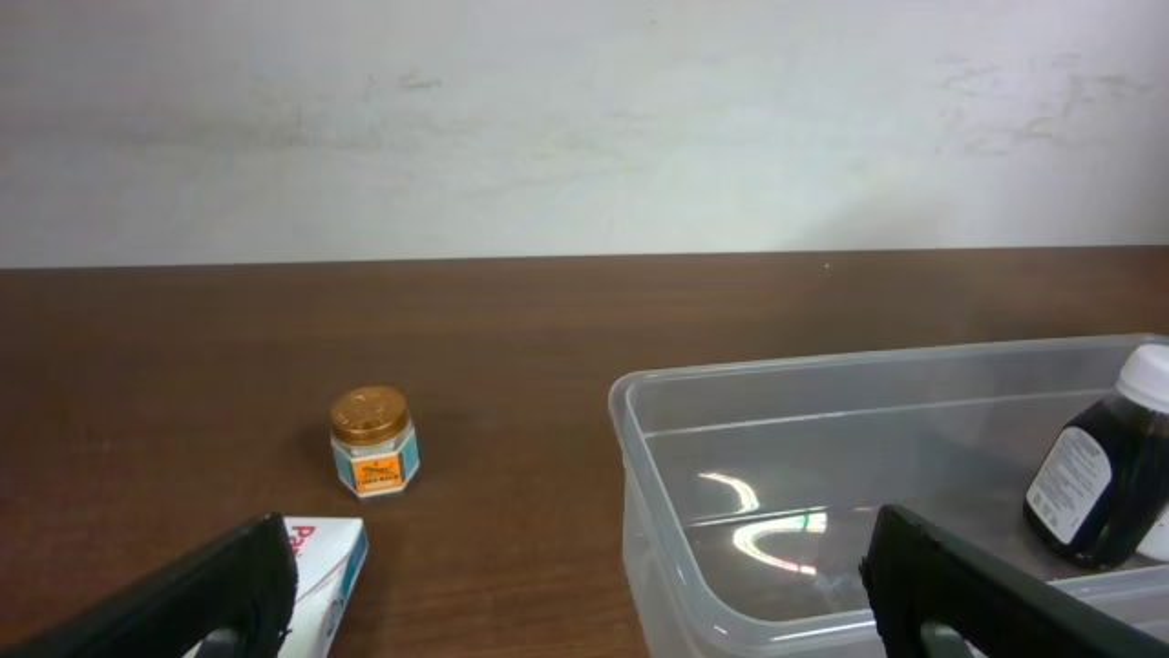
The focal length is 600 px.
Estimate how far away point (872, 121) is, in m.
0.616
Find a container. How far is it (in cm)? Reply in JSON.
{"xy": [773, 446], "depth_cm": 29.6}
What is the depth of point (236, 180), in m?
0.545
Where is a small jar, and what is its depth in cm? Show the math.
Location: (375, 437)
Endpoints: (367, 389), (382, 494)
Span in the image = sqrt((382 - 367)^2 + (494 - 389)^2) = 106 px
Actual span ≈ 5.7 cm
Distance = focal length * actual span / span in the image = 600 * 5.7 / 106 = 32.3 cm
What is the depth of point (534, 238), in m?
0.619
